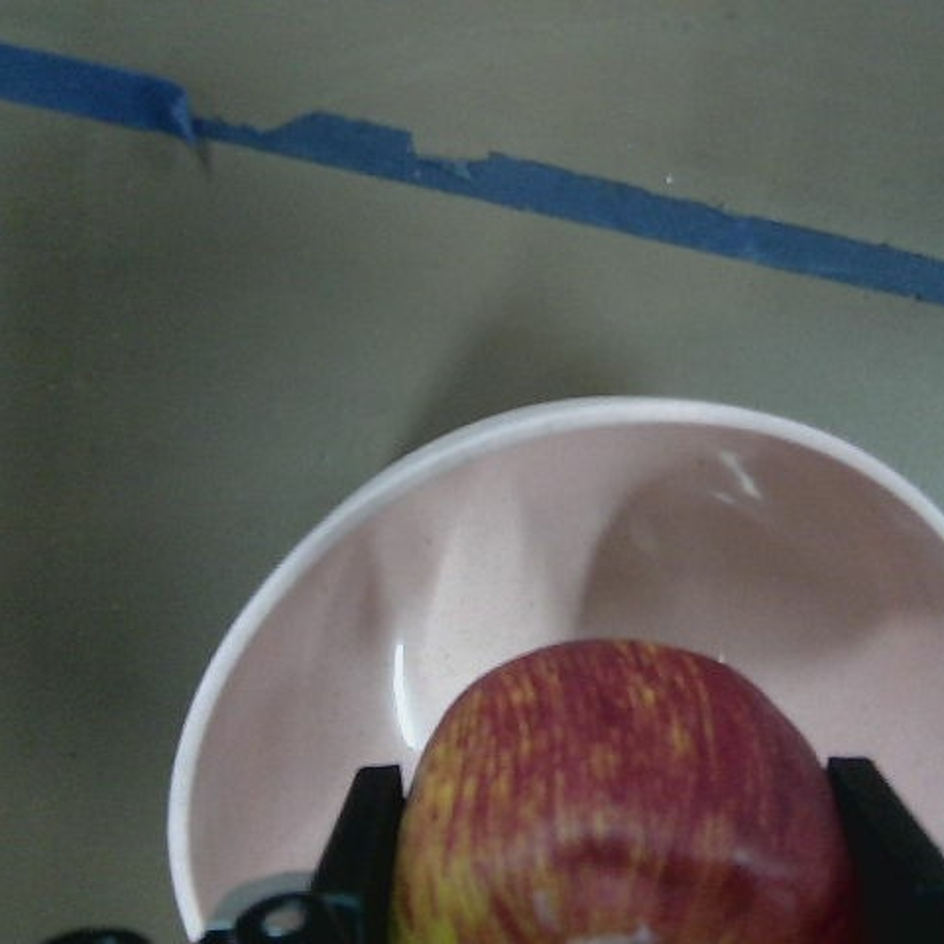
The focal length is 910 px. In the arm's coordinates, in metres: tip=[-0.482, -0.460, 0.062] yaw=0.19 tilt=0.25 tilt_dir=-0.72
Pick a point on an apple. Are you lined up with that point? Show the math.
Apple: at (614, 791)
Spot straight below the gripper: (554, 651)
Gap right in the image ≈ -0.008 m, ignoring height (the point only appears right of the landing spot because of the viewpoint)
Gap up in the image ≈ 0.031 m, ignoring height (the point only appears below the landing spot because of the viewpoint)
Image right, in the arm's axes = (cos(yaw), sin(yaw)) = (cos(0.19), sin(0.19)) = (0.982, 0.189)
Image up, in the arm's axes = (-sin(yaw), cos(yaw)) = (-0.189, 0.982)
Move = gap right · image right + gap up · image up = -0.008 · (0.982, 0.189) + 0.031 · (-0.189, 0.982) = (-0.014, 0.029) m
Target = tip + move = (-0.482, -0.460) + (-0.014, 0.029) = (-0.496, -0.431) m
Distance to move = √((-0.014)² + 0.029²) = 0.032 m
Lined up (within 0.02 m)? 0.032 ≥ 0.02, so no
